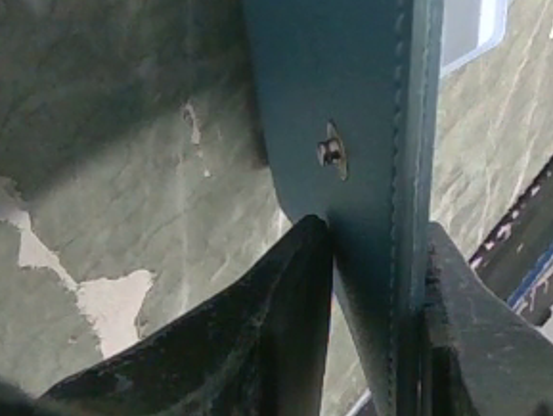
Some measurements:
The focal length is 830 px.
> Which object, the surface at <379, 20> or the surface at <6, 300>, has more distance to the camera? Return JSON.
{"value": "surface at <6, 300>"}
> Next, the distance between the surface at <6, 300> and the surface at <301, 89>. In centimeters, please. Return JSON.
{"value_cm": 6.4}
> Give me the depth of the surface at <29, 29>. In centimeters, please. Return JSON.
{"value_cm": 13.0}
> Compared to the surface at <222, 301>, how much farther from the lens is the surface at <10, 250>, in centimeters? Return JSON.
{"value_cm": 4.5}
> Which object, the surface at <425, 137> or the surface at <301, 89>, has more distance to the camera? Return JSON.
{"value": "surface at <301, 89>"}
